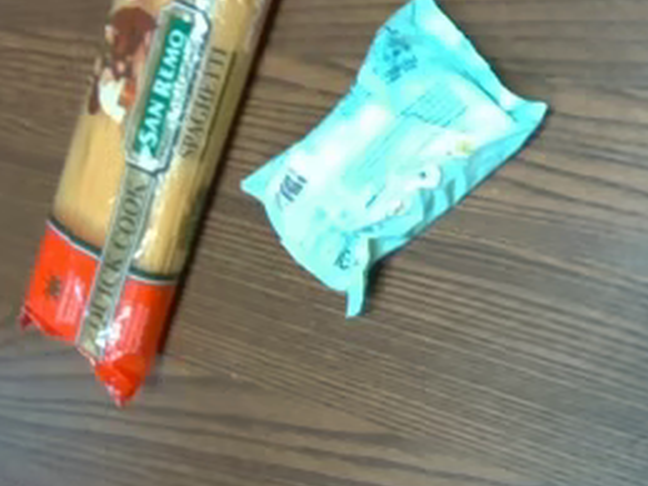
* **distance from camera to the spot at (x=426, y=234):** 14.1 in
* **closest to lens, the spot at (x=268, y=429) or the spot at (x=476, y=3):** the spot at (x=476, y=3)
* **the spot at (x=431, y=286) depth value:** 14.0 in
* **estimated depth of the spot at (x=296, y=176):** 14.0 in
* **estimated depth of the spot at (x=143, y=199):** 16.0 in
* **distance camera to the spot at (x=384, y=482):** 14.7 in
